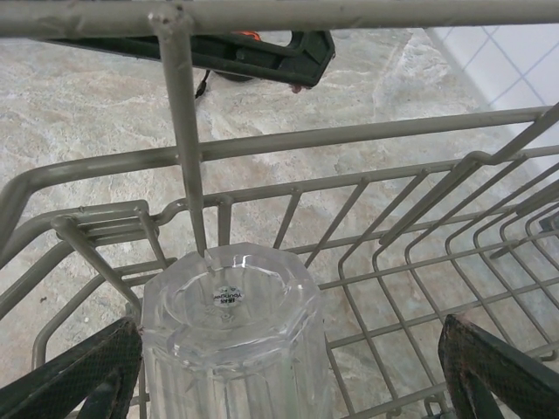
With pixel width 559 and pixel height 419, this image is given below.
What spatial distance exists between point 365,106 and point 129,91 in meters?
0.257

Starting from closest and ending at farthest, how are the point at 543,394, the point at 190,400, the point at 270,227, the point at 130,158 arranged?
the point at 543,394, the point at 130,158, the point at 190,400, the point at 270,227

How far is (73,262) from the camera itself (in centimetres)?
25.6

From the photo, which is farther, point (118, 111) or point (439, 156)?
point (439, 156)

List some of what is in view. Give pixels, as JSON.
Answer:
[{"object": "clear glass", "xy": [232, 340]}]

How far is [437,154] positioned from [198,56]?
35.8 cm

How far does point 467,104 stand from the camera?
0.432 metres

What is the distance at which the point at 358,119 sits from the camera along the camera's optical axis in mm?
385

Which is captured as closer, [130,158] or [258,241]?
[130,158]

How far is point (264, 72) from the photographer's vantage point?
0.093 meters

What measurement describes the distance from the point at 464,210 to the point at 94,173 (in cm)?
35.4

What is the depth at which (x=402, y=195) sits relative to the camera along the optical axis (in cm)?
16.5

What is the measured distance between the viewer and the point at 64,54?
0.353 m

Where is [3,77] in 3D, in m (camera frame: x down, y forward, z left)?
(-0.128, 0.327, 0.269)

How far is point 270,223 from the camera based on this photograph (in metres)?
0.303

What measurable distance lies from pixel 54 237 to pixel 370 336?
260 millimetres

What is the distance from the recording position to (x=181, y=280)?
13.2cm

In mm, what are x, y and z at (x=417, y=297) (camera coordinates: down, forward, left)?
(76, 294, -116)
